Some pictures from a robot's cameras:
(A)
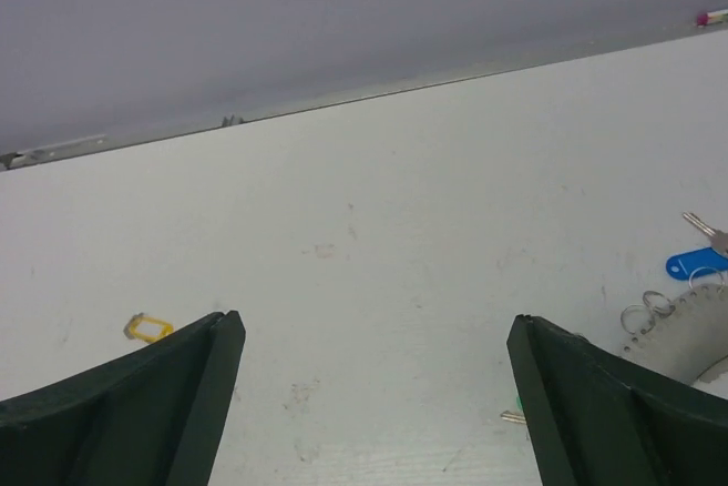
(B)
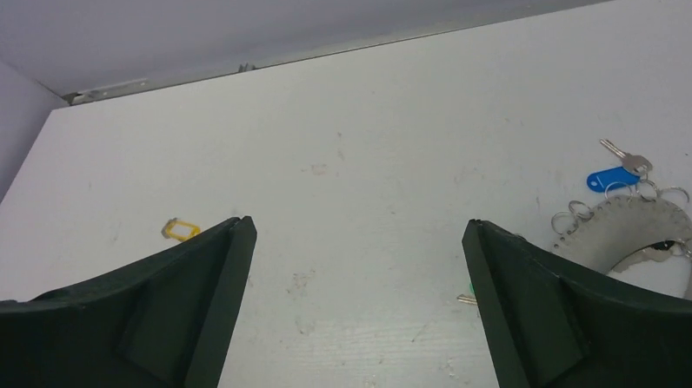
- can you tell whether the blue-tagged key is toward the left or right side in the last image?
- Right.
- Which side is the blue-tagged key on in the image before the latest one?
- Right.
